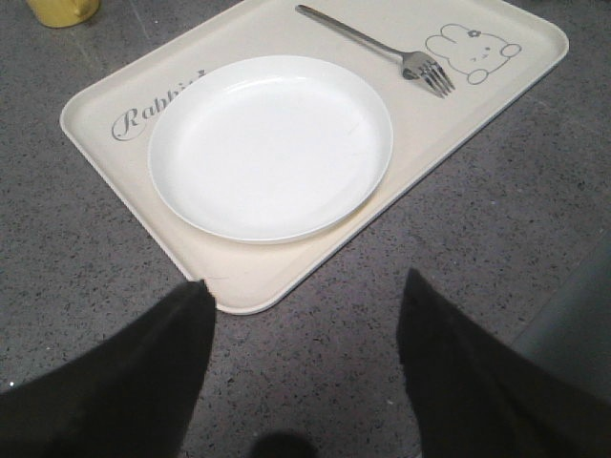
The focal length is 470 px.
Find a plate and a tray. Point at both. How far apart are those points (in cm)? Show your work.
Plate: pixel (274, 145), depth ~ 37.0 cm
Tray: pixel (495, 48), depth ~ 41.8 cm
Difference in the image plane ~ 21.4 cm
Depth difference = 41.8 - 37.0 = 4.8 cm
Distance = sqrt(difference in the image plane**2 + depth difference**2) = sqrt(21.4**2 + 4.8**2) = 21.9 cm
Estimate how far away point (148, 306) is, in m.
0.306
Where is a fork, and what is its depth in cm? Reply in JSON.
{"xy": [418, 64], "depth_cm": 41.0}
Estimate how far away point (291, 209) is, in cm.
33.5
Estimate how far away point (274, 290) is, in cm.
30.2
